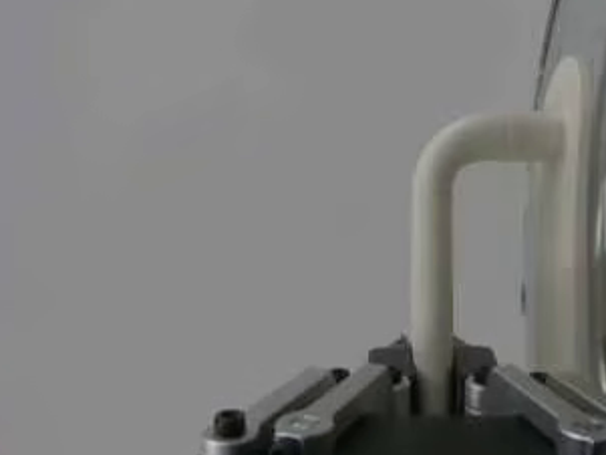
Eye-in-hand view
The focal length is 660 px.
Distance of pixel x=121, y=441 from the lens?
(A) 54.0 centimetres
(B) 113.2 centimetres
A
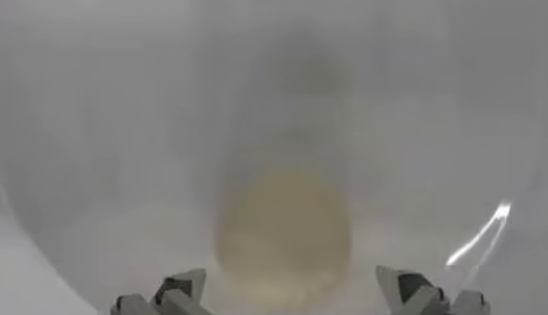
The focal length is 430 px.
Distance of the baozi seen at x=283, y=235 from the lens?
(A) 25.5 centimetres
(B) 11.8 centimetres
A
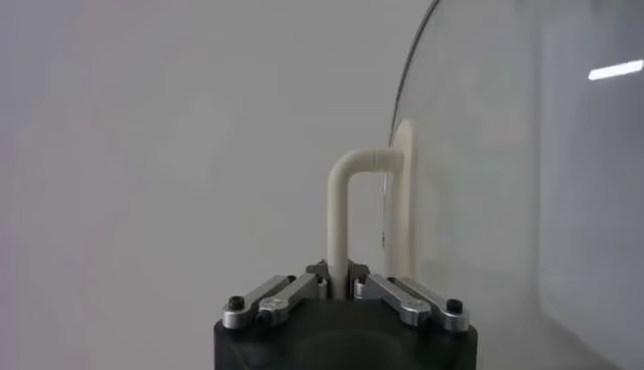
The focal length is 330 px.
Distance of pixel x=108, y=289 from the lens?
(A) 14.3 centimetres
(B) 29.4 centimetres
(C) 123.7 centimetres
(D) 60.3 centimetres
D
